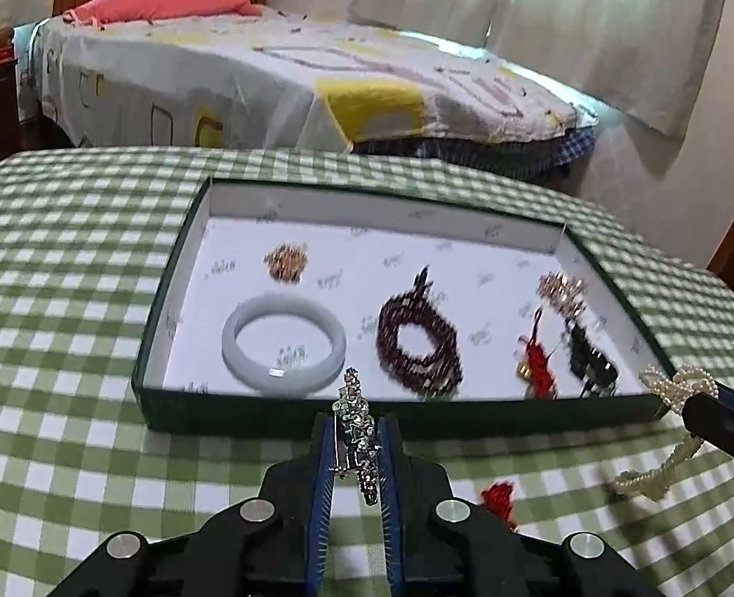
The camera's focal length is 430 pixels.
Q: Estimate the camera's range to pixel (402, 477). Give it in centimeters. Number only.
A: 8.3
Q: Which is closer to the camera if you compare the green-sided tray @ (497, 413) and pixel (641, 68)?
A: green-sided tray @ (497, 413)
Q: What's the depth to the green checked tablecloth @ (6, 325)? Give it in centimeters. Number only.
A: 20.2
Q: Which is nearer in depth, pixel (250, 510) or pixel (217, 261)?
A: pixel (250, 510)
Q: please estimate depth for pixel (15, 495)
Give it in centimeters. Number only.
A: 13.2
